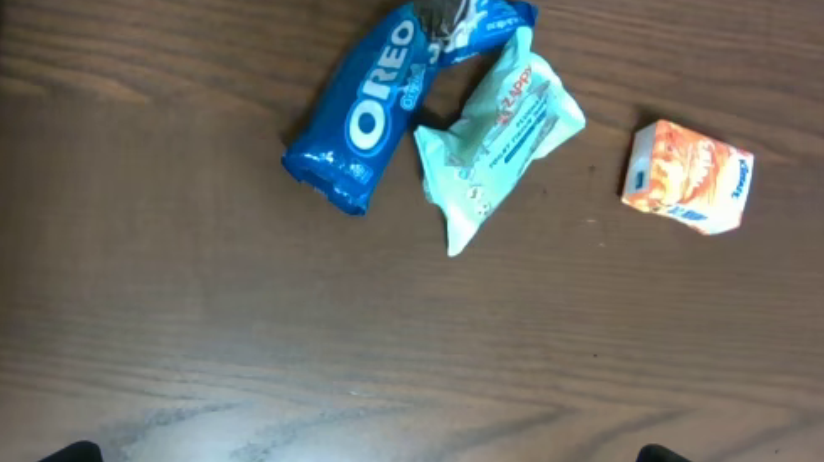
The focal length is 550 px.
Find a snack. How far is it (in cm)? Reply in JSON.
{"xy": [522, 115], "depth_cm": 31.3}
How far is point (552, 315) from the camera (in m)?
0.365
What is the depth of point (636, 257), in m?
0.373
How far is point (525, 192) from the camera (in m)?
0.363
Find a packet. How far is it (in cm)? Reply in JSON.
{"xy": [458, 22], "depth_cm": 31.4}
